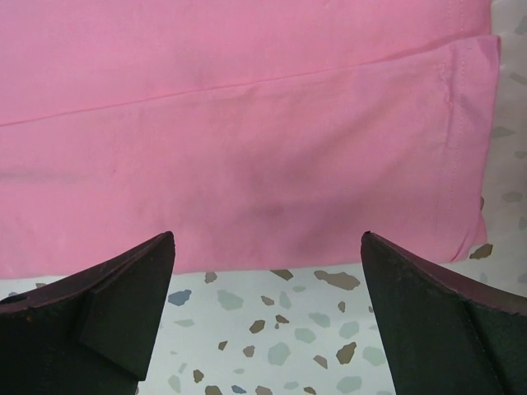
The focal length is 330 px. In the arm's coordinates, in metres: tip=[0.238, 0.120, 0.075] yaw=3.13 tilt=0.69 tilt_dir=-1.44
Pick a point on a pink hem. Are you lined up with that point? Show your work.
Pink hem: at (272, 164)
Where the gripper would land if lowered vertically: (279, 210)
Gap right in the picture: about -0.005 m
Gap up in the picture: about 0.030 m
Picture right, in the arm's axes = (cos(yaw), sin(yaw)) = (cos(3.13), sin(3.13)) = (-1.000, 0.012)
Picture up, in the arm's axes = (-sin(yaw), cos(yaw)) = (-0.012, -1.000)
Move = gap right * picture right + gap up * picture up = -0.005 * (-1.000, 0.012) + 0.030 * (-0.012, -1.000) = (0.005, -0.030) m
Target = tip + move = (0.238, 0.120) + (0.005, -0.030) = (0.243, 0.090) m
Length of the move = sqrt(0.005^2 + (-0.030)^2) = 0.030 m
Lined up (within 0.02 m)? 0.030 >= 0.02, so no
